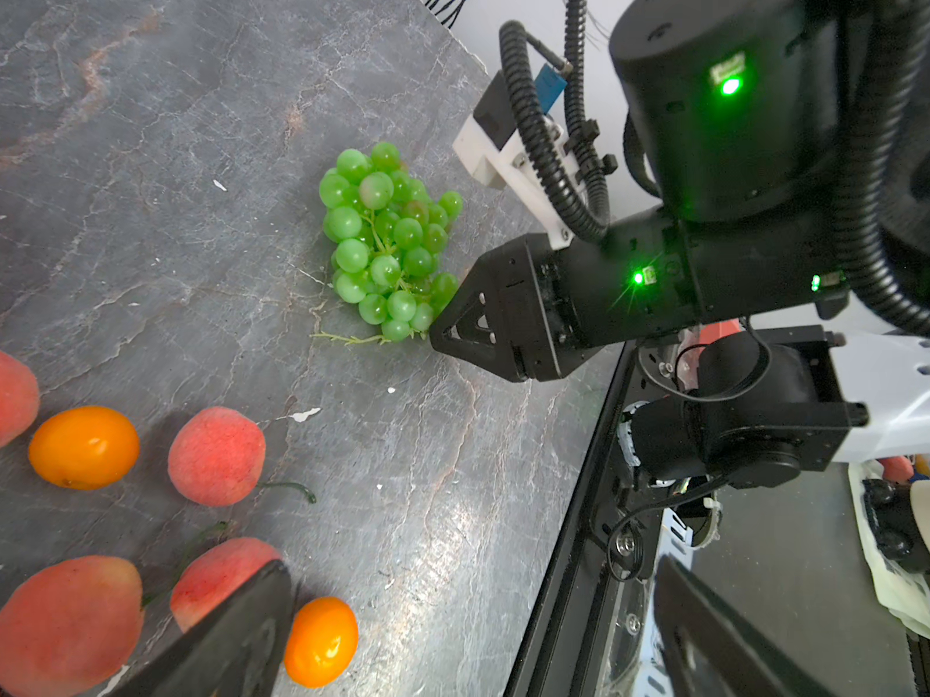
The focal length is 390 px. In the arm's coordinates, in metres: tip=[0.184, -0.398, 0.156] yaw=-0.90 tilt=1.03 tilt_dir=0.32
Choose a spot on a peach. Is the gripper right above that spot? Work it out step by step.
Peach: pixel (65, 632)
Going straight down, the gripper lands at: (337, 567)
Error right in the image ≈ -0.096 m
Error up in the image ≈ -0.018 m
Image right, in the arm's axes = (cos(yaw), sin(yaw)) = (cos(-0.90), sin(-0.90)) = (0.622, -0.783)
Image up, in the arm's axes = (-sin(yaw), cos(yaw)) = (0.783, 0.622)
Move = error right · image right + error up · image up = -0.096 · (0.622, -0.783) + (-0.018) · (0.783, 0.622) = (-0.074, 0.064) m
Target = tip + move = (0.184, -0.398) + (-0.074, 0.064) = (0.110, -0.334) m
Length of the move = √((-0.074)² + 0.064²) = 0.098 m
Lined up (within 0.02 m)? 0.098 ≥ 0.02, so no
